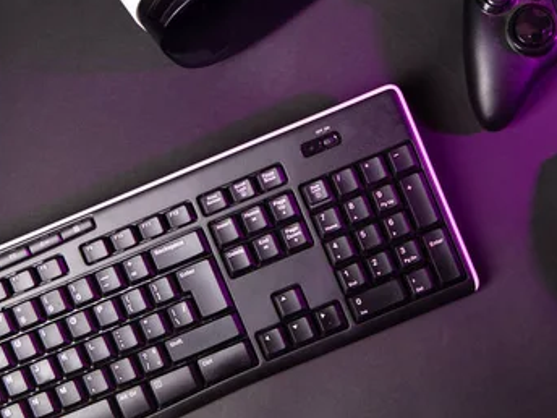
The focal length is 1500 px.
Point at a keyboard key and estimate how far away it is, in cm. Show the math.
Position in the image: (201, 339)
Edges: (167, 352), (235, 324)
Apparent size = sqrt((235 - 167)^2 + (352 - 324)^2) = 74 px
True size ≈ 4.7 cm
Distance from the camera = focal length * true size / apparent size = 1500 * 4.7 / 74 = 95.3 cm
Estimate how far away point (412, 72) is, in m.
1.002
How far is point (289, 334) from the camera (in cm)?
95.7
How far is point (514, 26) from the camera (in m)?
0.953
